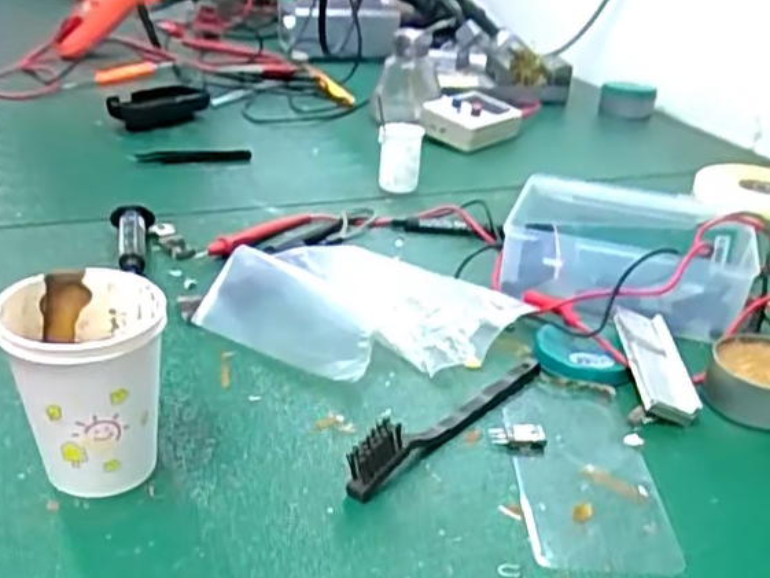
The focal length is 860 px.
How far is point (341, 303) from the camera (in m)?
0.544
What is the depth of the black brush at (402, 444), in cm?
46.4
